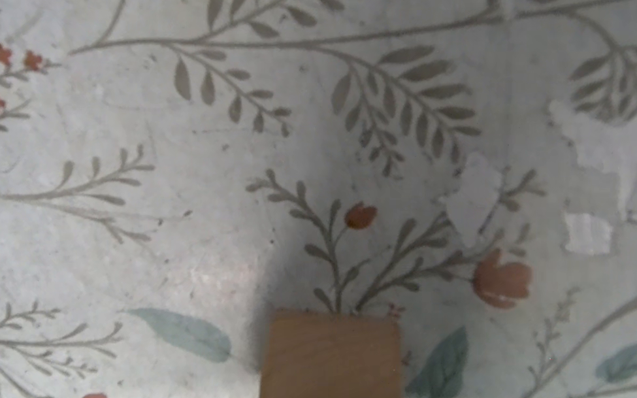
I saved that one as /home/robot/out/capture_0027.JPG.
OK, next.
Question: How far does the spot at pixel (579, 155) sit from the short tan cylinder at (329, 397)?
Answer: 6.6 centimeters

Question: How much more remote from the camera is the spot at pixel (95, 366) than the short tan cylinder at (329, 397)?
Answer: 2.4 centimeters

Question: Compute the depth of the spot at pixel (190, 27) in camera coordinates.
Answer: 8.4 centimeters

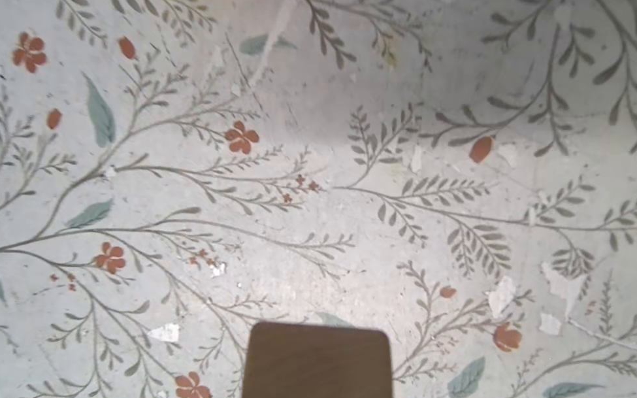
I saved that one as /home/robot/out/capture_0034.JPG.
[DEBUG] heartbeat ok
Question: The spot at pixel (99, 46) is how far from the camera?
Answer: 19.3 centimeters

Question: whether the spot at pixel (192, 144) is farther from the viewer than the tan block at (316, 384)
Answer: yep

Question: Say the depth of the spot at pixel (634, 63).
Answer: 16.7 centimeters

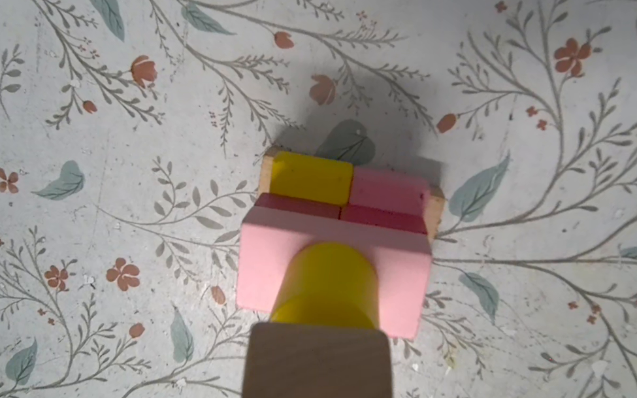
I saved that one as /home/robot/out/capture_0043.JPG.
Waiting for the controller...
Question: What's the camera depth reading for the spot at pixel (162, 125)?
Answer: 19.3 centimeters

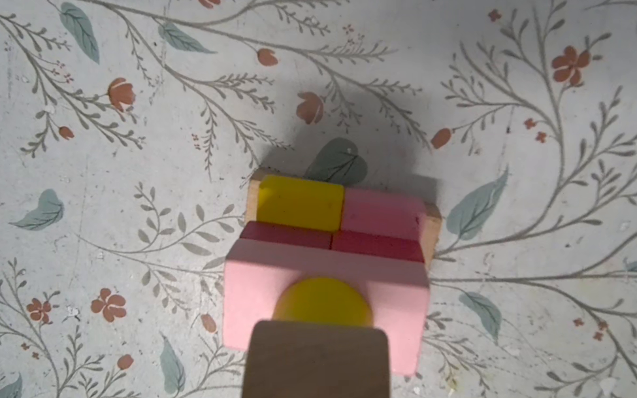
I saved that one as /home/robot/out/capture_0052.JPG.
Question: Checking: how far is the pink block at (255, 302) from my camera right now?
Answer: 13.2 centimeters

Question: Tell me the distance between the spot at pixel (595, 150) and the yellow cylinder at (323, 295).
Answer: 12.1 centimeters

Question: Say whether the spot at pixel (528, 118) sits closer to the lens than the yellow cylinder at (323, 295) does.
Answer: nope

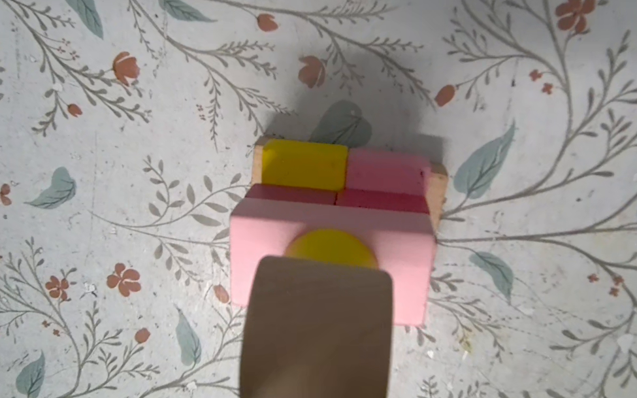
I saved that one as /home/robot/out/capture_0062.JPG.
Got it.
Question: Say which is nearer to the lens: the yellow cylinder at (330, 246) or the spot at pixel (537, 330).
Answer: the yellow cylinder at (330, 246)

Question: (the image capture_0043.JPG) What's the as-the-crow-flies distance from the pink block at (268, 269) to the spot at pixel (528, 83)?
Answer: 12.1 centimeters

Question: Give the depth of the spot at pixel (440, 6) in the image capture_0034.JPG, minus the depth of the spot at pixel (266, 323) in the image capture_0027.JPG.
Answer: 6.7 centimeters

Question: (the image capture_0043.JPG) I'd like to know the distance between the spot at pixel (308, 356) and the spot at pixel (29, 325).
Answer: 20.9 centimeters

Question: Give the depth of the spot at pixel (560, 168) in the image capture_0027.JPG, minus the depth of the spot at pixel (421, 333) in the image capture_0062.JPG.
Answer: -11.8 centimeters

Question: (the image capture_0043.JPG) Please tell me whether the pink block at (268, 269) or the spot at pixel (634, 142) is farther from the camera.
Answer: the spot at pixel (634, 142)

